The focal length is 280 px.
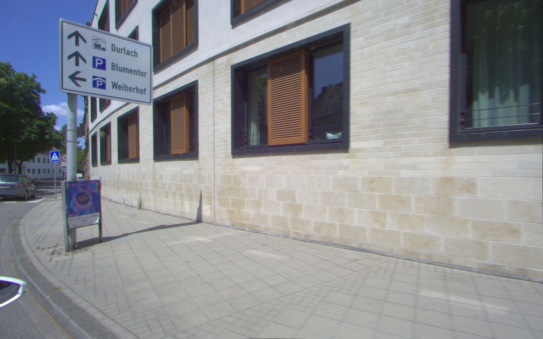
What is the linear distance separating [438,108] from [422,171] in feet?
2.98

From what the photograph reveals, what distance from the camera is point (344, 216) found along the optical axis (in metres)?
4.89

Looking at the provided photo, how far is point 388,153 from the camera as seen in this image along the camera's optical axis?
442cm

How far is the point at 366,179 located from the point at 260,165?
2400 mm

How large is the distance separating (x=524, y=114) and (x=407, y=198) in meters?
1.90

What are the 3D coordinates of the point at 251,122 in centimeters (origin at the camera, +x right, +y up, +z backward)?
(-52, 128, -709)

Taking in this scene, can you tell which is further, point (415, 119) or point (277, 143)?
point (277, 143)

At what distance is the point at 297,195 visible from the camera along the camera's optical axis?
551cm

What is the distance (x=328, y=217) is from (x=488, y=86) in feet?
10.2

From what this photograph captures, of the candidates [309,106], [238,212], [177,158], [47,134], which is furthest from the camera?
[47,134]

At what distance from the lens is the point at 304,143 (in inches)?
218

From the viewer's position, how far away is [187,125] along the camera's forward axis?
28.1 ft

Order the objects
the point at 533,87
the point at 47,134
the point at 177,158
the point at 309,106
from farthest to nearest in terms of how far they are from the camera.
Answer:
the point at 47,134, the point at 177,158, the point at 309,106, the point at 533,87

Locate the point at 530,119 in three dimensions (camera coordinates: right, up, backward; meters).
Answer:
(3.55, 0.72, -3.81)

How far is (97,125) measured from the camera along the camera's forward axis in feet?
58.3

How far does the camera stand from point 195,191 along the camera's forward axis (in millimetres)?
7894

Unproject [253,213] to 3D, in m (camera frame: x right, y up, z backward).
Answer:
(-0.41, -0.84, -6.28)

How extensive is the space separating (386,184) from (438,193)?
729mm

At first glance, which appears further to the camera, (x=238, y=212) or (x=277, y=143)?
(x=238, y=212)

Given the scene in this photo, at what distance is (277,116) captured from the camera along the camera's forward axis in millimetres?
6048

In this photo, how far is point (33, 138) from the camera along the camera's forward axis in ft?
143

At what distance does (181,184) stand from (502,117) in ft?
25.0

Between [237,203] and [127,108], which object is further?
[127,108]
